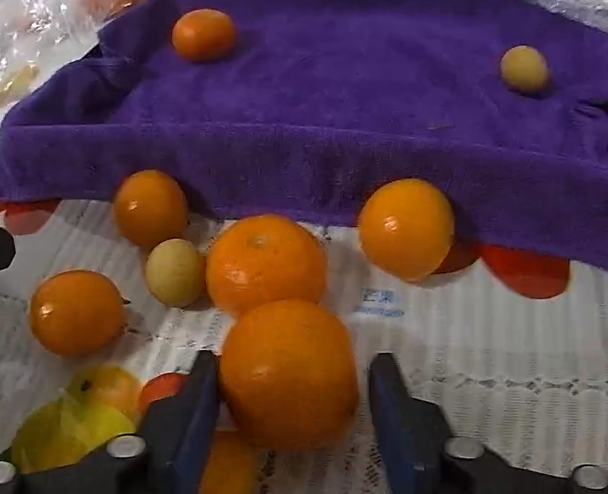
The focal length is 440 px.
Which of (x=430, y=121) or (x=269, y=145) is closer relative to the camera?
(x=269, y=145)

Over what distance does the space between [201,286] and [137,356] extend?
0.118ft

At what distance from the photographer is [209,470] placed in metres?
0.101

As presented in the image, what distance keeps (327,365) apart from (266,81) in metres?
0.192

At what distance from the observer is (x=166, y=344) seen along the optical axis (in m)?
0.152

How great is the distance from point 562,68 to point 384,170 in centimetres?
17.2

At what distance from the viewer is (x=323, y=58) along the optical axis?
0.253 meters

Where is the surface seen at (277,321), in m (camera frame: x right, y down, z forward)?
(-0.006, 0.018, 0.104)

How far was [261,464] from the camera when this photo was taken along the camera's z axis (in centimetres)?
12.2

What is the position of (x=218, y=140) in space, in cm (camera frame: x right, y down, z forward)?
(-3.3, -4.1, 16.4)

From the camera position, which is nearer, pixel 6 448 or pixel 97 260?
pixel 6 448

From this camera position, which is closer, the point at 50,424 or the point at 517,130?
the point at 50,424

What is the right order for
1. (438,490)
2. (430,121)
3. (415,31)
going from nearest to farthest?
(438,490)
(430,121)
(415,31)

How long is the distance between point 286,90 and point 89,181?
0.383 ft

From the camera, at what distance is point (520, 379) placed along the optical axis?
0.418ft

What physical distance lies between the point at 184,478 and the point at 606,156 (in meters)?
0.216

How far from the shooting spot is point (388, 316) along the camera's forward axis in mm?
150

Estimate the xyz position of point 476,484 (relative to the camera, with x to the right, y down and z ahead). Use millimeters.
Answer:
(29, 40, 62)

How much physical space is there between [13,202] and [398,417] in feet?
0.776

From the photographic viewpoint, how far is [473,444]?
2.87 inches

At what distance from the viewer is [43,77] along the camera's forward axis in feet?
1.053

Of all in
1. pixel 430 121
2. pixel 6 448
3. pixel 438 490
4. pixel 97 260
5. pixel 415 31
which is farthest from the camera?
pixel 415 31

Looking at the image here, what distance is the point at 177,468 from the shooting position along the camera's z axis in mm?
69
